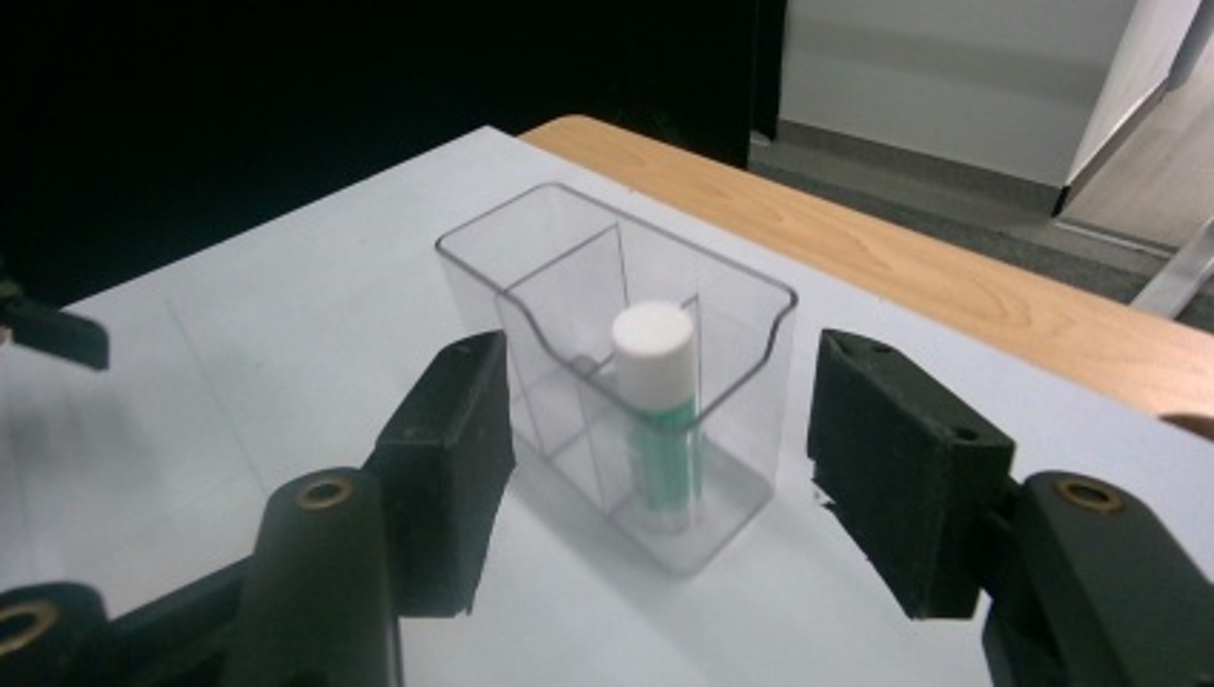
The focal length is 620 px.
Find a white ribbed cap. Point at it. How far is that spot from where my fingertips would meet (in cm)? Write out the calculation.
Where the fingertips would meet: pixel (655, 379), depth ≈ 11.2 cm
White ribbed cap: pixel (651, 327), depth ≈ 19.1 cm
Ahead = object depth − fingertip depth = 19.1 − 11.2 = 7.9 cm
Right of the fingertips ≈ 0.5 cm
Down from the fingertips ≈ -1.1 cm
Distance = √(ahead² + right² + down²) = √(7.9² + 0.5² + (-1.1)²) = 8.0 cm
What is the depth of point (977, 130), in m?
1.428
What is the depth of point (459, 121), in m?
1.121
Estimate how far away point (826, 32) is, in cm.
156.0
